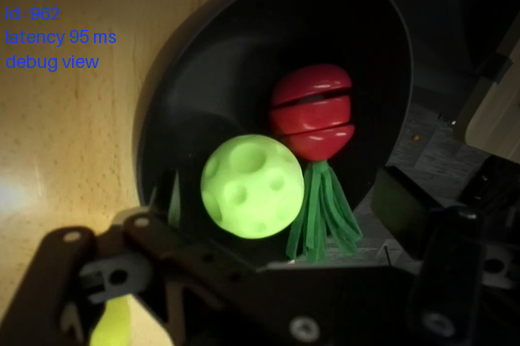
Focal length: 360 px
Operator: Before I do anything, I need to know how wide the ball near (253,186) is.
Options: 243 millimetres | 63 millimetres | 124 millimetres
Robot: 63 millimetres
